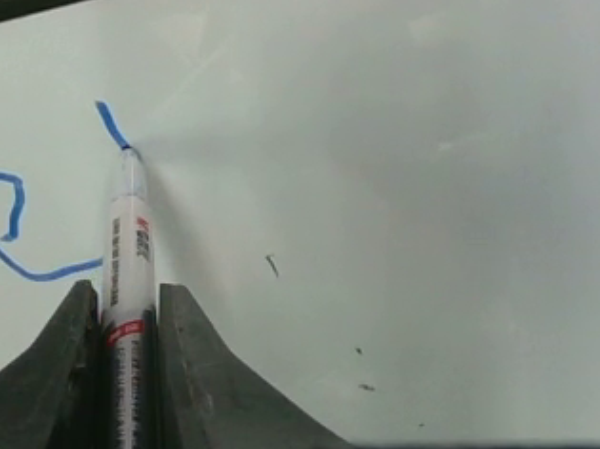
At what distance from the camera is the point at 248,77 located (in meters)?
0.192

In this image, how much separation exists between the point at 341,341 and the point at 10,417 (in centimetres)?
15.4

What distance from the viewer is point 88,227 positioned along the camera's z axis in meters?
0.218

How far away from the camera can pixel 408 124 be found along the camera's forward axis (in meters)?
0.197

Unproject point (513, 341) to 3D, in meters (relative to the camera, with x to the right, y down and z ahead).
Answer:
(0.053, 0.030, 0.228)

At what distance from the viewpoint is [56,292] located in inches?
9.08

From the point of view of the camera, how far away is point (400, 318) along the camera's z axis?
0.226 m

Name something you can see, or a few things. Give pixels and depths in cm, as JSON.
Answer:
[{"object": "marker", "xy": [126, 368], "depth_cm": 11.7}, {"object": "short new stroke", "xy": [107, 128], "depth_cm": 20.1}]

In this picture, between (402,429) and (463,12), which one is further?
(402,429)

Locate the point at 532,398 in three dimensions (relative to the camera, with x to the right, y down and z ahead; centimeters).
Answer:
(6.0, 4.7, 23.8)

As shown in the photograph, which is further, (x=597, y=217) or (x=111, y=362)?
(x=597, y=217)

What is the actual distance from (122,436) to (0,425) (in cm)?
2.5

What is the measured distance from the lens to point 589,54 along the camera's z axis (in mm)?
186

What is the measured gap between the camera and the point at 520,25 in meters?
0.183

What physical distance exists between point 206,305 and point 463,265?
0.068 meters

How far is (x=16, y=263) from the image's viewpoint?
0.226 m

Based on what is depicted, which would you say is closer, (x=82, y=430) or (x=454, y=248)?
(x=82, y=430)

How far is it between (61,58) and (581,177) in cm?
12.3
